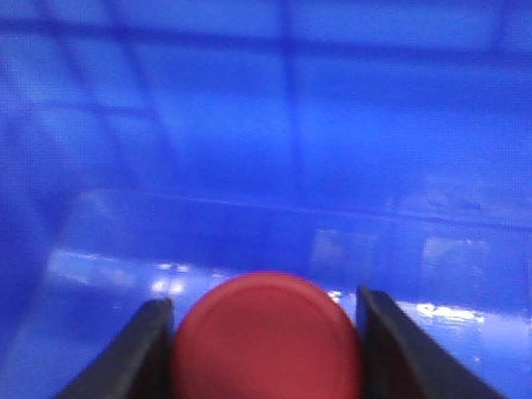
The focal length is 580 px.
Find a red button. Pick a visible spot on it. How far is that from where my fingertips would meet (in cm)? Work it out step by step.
Where the fingertips would meet: at (265, 338), depth ≈ 11.7 cm
Red button: at (266, 364), depth ≈ 9.4 cm
Forward = object depth − fingertip depth = 9.4 − 11.7 = -2.3 cm
Right of the fingertips ≈ 0.0 cm
Down from the fingertips ≈ -0.2 cm
Distance = √(forward² + right² + down²) = √((-2.3)² + 0.0² + (-0.2)²) = 2.3 cm
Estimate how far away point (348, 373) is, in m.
0.10
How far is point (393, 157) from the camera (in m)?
0.24
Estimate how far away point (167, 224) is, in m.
0.31
